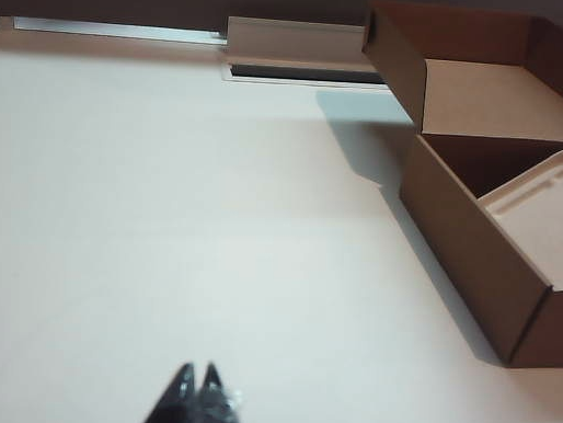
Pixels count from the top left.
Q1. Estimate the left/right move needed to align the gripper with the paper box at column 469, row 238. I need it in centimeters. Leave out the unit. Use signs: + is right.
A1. 15.6

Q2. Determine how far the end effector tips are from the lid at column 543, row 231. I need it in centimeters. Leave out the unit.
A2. 36.5

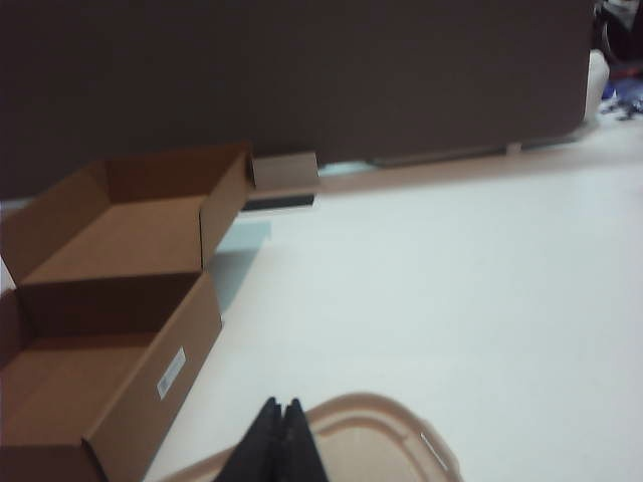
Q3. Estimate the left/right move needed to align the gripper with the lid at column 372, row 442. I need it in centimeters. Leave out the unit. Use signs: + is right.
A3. 3.5

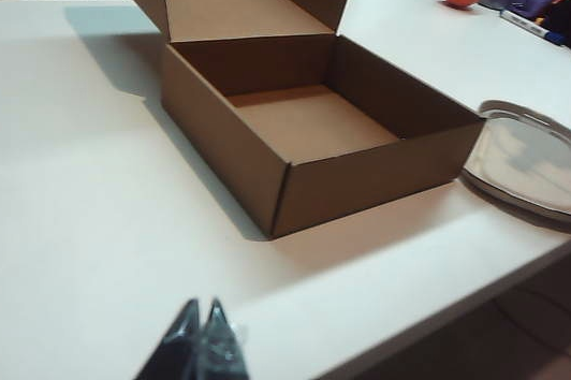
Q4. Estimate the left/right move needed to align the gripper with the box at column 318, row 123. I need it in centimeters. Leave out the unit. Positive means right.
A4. 7.0

